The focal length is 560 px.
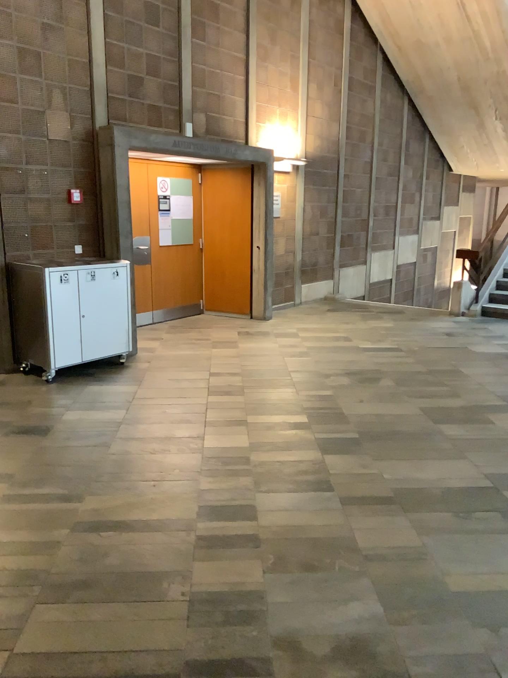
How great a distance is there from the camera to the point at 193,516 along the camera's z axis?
2.82 m

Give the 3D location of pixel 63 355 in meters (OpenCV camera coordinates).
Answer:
(-1.67, 0.16, 4.91)

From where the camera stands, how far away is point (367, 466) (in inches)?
134

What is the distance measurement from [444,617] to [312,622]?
0.51 m

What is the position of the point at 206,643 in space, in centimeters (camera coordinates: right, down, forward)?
(-17, 110, 201)

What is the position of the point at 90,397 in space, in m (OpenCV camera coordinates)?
(-1.33, 0.49, 4.53)

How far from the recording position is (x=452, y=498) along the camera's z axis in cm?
302

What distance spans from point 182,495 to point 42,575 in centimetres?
84

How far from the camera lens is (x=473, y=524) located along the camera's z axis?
277 centimetres

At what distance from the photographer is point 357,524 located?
277cm

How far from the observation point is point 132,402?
4418mm

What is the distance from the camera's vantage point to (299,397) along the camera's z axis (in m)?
4.57

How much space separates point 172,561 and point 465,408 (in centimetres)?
280

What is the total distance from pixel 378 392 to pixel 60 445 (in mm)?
2539

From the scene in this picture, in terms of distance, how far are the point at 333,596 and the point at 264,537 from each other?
486 millimetres

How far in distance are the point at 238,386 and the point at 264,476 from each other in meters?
1.62

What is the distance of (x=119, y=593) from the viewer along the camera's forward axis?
227 cm

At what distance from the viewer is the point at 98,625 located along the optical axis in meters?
2.10
